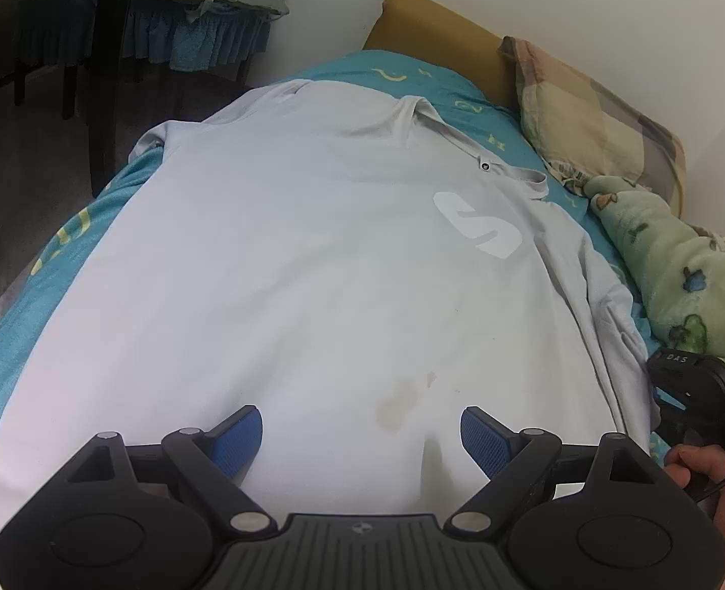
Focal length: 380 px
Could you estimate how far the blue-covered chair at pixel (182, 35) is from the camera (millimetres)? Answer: I'd estimate 605 mm.
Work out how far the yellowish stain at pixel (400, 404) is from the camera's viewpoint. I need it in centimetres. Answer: Estimated at 19.0 cm.
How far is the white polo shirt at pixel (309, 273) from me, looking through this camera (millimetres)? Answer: 221 mm.
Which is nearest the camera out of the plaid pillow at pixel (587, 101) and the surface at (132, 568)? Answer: The surface at (132, 568) is closer to the camera.
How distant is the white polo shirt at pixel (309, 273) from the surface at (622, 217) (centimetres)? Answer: Roughly 64.3 cm.
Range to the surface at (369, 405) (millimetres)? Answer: Looks like 183 mm.
